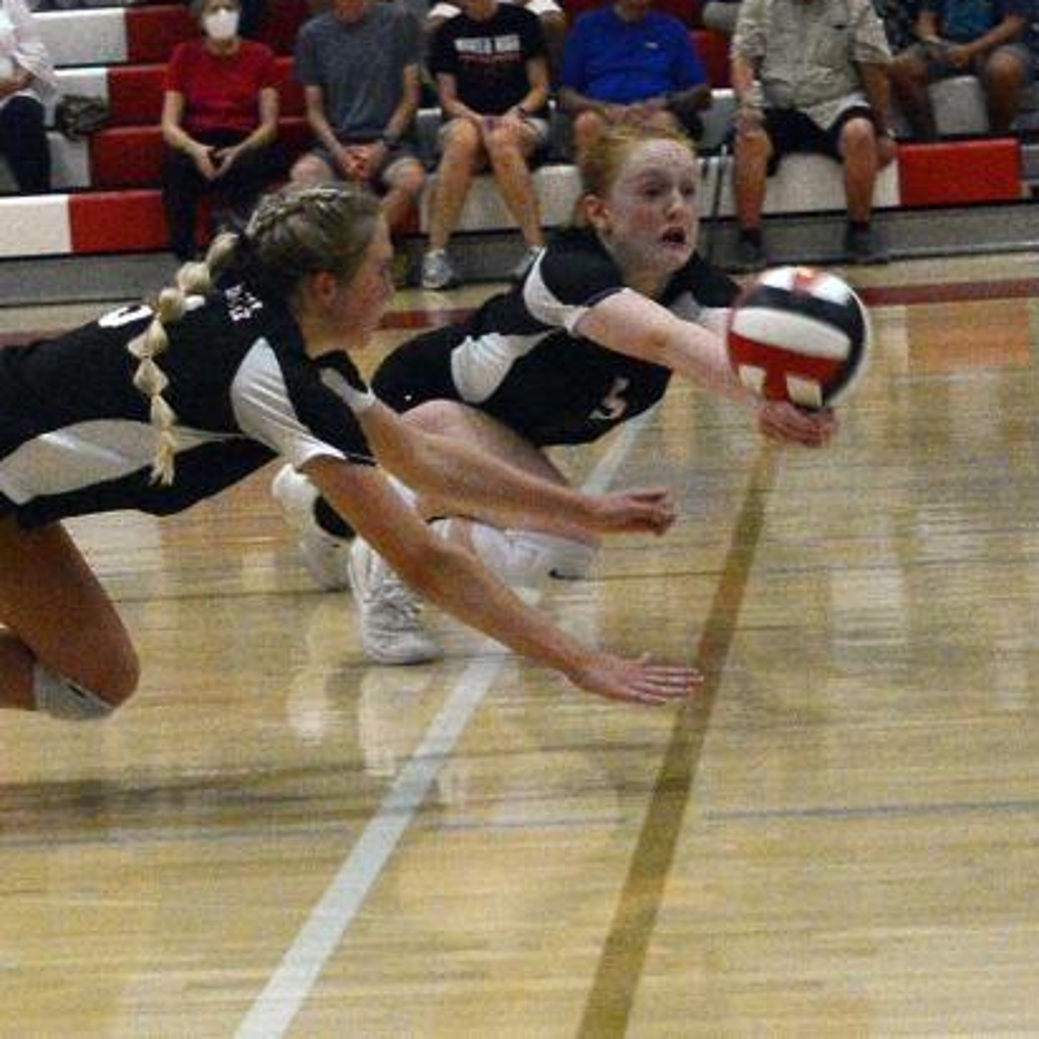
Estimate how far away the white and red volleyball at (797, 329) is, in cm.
515.2
